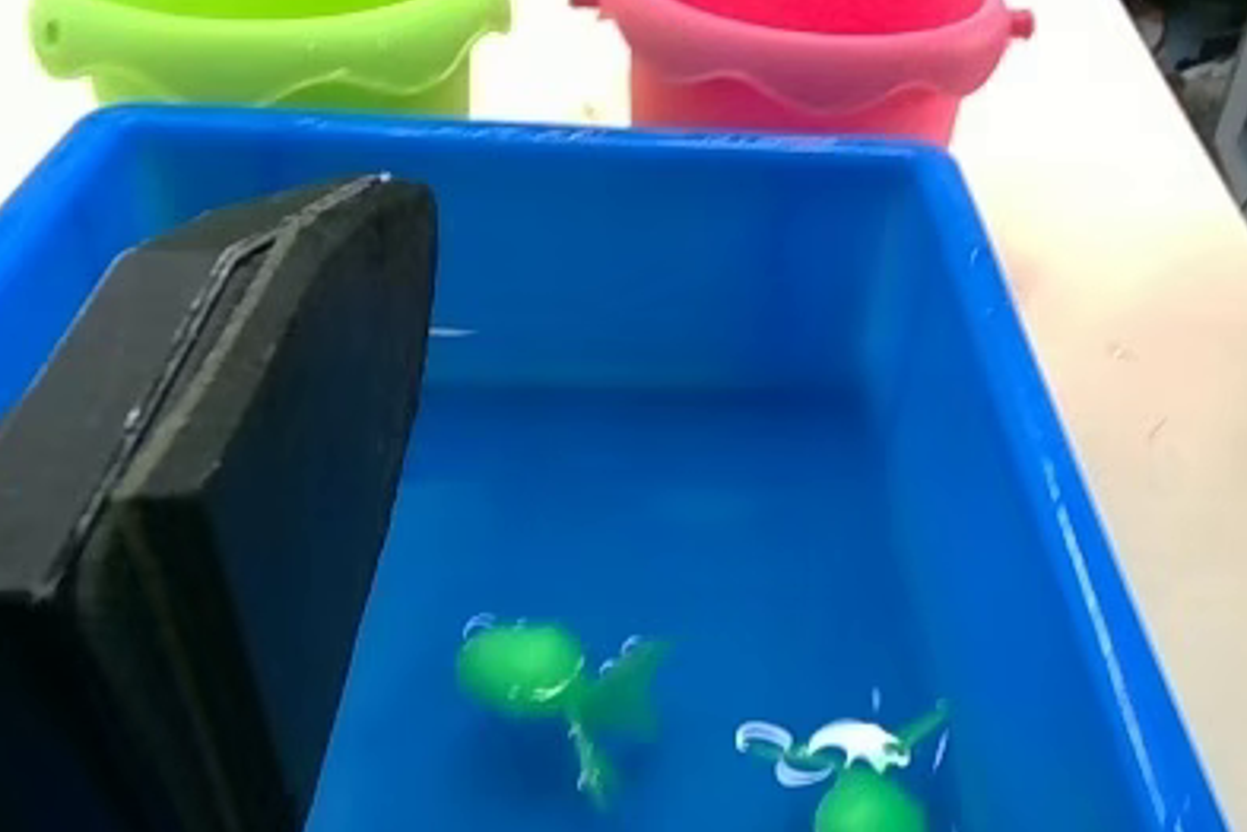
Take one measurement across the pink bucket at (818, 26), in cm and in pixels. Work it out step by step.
True size ≈ 12.1 cm
Opposite edges: (602, 14), (1024, 38)
Apparent size = √((1024 - 602)² + (38 - 14)²) = 423 px
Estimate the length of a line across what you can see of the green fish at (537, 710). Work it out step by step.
True size ≈ 3.3 cm
Opposite edges: (473, 701), (652, 728)
Apparent size = √((652 - 473)² + (728 - 701)²) = 181 px
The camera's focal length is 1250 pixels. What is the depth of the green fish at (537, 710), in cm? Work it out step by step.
Distance = focal length × true size / apparent size = 1250 × 3.3 / 181 = 22.8 cm
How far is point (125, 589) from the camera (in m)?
0.06
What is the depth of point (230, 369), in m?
0.06
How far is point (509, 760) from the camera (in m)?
0.22
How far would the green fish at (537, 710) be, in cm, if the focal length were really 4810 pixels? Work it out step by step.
Distance = focal length × true size / apparent size = 4810 × 3.3 / 181 = 87.7 cm
